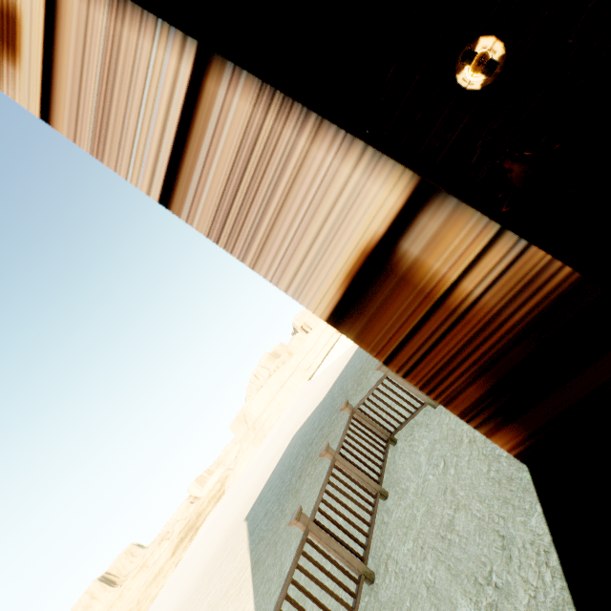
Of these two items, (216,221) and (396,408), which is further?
(396,408)

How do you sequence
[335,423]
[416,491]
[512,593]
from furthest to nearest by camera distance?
[335,423] → [416,491] → [512,593]

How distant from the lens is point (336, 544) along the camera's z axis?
3281mm

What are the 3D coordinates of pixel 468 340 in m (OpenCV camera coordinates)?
(0.18, 0.04, 0.34)

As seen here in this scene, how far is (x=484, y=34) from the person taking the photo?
2.97 m

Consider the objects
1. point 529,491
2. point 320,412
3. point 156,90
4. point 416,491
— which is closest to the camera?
point 156,90

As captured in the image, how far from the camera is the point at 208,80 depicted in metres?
0.35

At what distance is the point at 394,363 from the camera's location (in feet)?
1.26

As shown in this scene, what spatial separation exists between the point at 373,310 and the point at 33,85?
0.60 m

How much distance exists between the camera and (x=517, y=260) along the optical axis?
0.98 ft

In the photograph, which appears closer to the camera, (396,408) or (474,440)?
(474,440)

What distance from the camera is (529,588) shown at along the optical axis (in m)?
1.82

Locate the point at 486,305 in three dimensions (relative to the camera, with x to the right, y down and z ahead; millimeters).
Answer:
(191, -1, 322)

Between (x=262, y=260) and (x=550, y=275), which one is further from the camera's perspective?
(x=262, y=260)

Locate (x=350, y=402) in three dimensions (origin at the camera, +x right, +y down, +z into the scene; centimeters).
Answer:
(157, 337, 1061)

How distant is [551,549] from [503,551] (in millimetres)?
367

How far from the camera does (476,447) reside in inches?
121

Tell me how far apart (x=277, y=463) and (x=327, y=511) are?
15.6m

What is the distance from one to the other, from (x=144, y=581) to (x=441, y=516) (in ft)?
343

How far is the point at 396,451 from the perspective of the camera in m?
4.72

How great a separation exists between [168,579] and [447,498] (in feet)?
299

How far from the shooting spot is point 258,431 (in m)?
78.2

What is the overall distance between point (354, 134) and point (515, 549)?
4076mm
